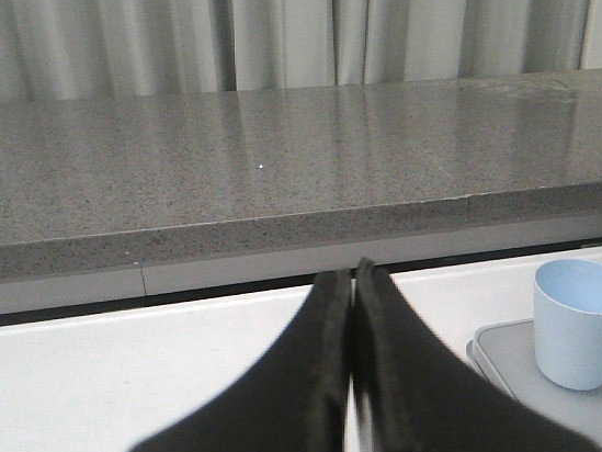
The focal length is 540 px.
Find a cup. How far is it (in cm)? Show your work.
Location: (568, 350)
Edges: (586, 260), (586, 390)
Apparent size = 390 - 260 = 130 px
Physical size ~ 10.1 cm
Distance from the camera = focal length * physical size / apparent size = 540 * 10.1 / 130 = 42.0 cm
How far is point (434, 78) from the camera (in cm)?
124.9
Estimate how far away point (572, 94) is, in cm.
106.2
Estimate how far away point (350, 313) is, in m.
0.108
